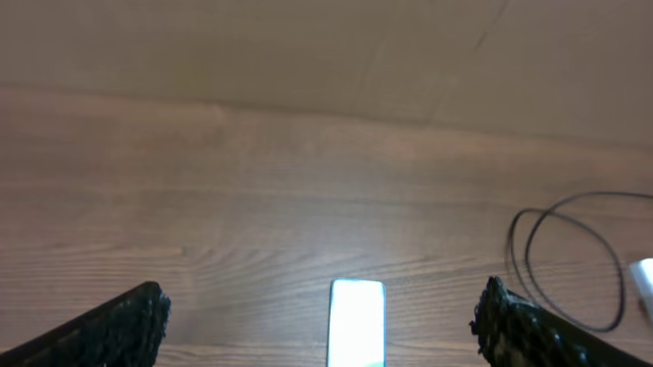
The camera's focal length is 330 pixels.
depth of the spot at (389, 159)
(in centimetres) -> roughly 58.2 cm
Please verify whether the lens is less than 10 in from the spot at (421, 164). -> no
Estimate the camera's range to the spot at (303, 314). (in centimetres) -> roughly 44.7 cm
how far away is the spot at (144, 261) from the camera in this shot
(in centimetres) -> roughly 44.5 cm
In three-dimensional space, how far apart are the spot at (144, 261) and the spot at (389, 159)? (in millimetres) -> roughly 409 mm
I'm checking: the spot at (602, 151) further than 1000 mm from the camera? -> no
